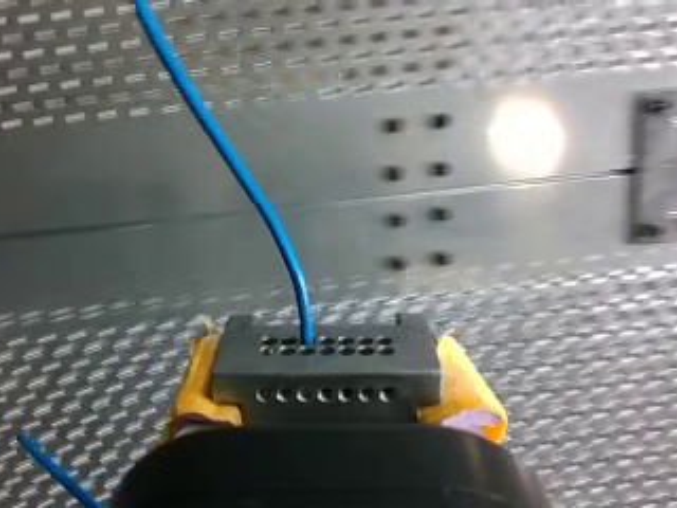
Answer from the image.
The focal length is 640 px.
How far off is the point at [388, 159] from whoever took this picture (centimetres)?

41.8cm

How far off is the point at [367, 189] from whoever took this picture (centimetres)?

42.0cm

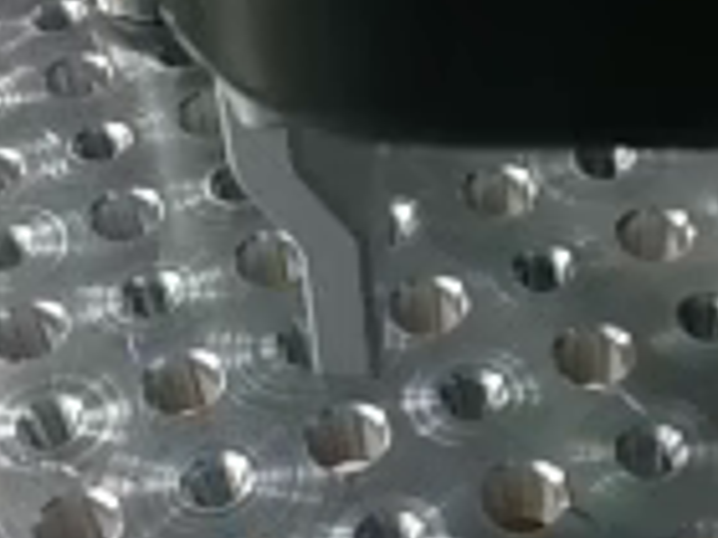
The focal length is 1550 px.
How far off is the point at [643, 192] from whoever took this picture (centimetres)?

18.5cm

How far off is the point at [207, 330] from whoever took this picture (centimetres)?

17.6cm

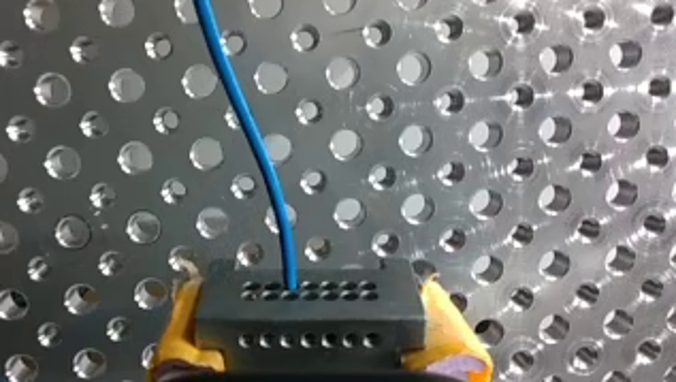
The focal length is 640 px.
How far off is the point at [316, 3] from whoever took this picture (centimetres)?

17.8cm

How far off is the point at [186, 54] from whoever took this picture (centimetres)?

17.6cm

